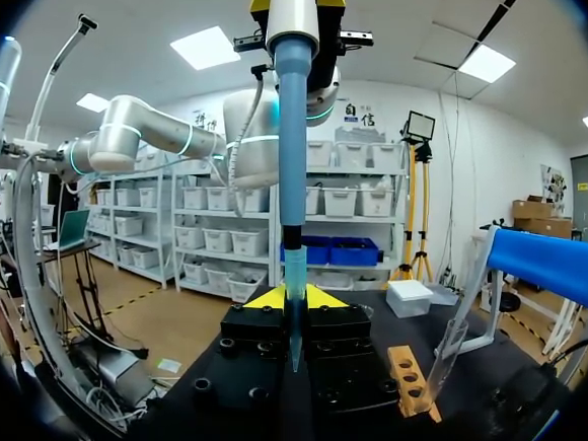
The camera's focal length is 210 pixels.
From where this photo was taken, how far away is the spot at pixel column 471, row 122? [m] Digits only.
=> 1.95
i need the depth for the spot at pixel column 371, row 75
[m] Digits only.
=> 2.03
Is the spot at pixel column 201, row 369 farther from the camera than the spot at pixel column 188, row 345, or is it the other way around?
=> spot at pixel column 188, row 345
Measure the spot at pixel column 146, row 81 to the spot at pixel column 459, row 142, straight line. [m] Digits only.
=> 4.28
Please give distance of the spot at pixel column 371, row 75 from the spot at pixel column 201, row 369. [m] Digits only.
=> 2.89
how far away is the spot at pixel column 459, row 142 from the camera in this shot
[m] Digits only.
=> 2.02
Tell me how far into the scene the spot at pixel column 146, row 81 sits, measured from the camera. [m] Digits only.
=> 1.92
